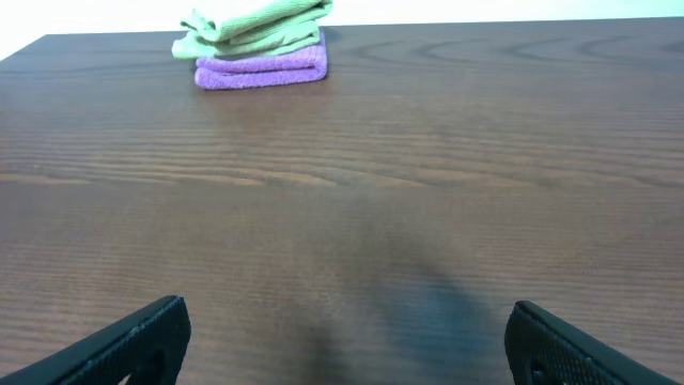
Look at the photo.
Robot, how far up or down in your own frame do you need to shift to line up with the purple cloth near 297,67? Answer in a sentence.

In the tool frame, the up-or-down offset from the tool line to the purple cloth near 297,67 is 0.025m up.

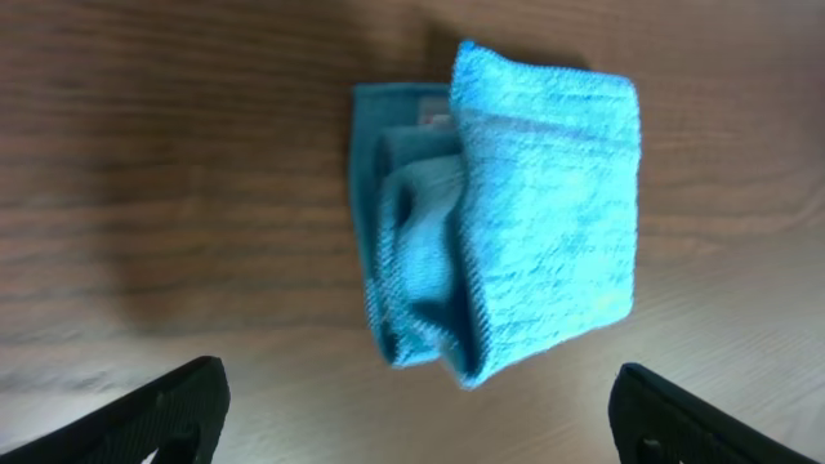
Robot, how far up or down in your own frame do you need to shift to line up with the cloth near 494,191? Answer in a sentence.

In the tool frame, the up-or-down offset from the tool line to the cloth near 494,191 is 0.017m up.

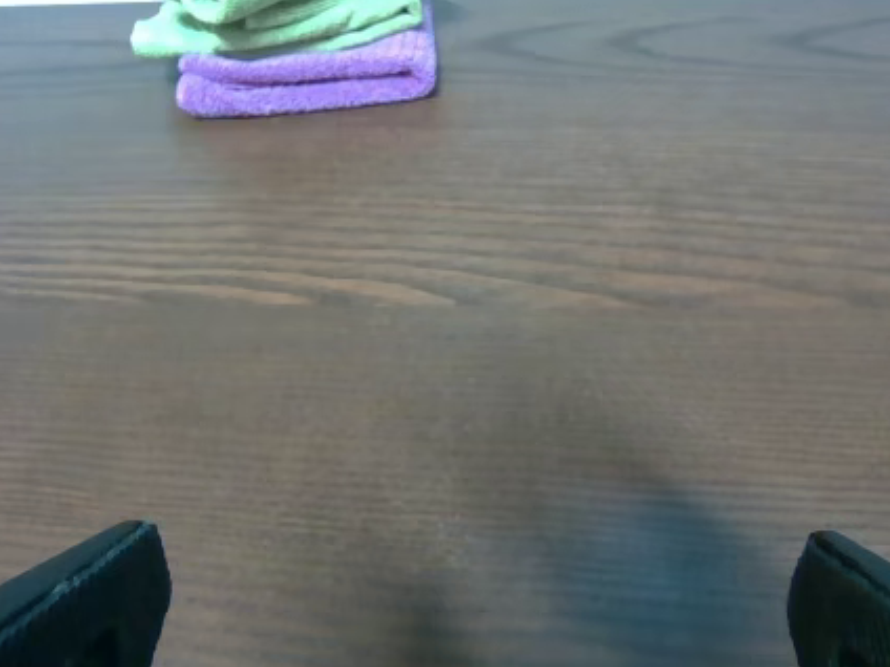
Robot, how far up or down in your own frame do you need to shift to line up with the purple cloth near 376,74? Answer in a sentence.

In the tool frame, the up-or-down offset from the tool line to the purple cloth near 376,74 is 0.026m up.

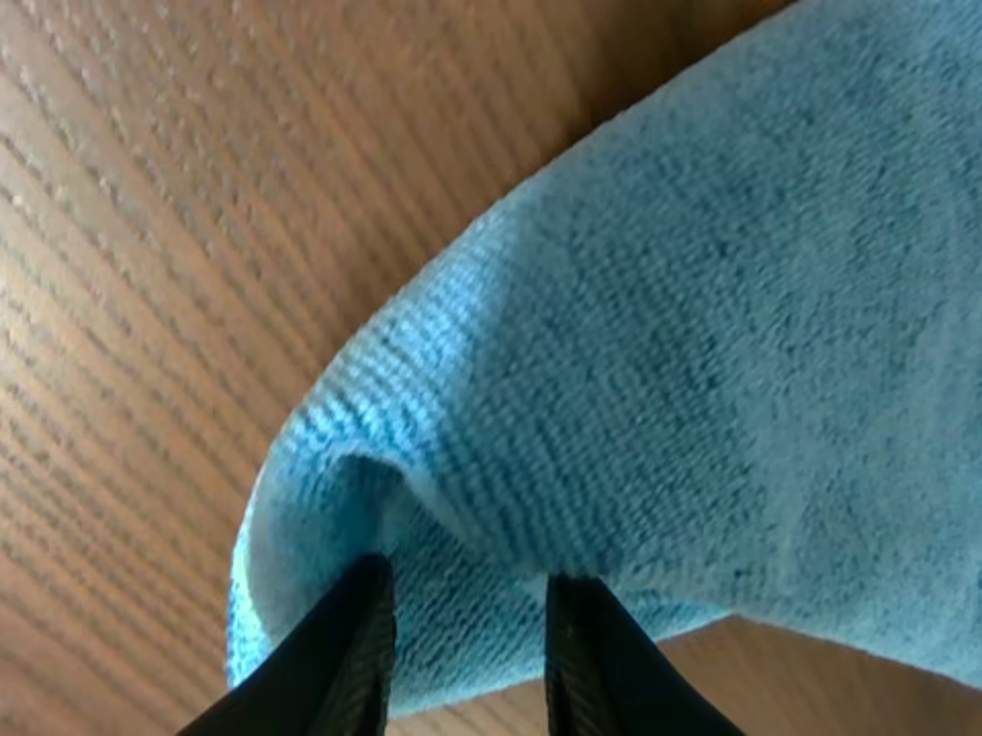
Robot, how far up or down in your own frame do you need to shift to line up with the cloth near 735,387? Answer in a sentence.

In the tool frame, the up-or-down offset from the tool line to the cloth near 735,387 is 0.028m up.

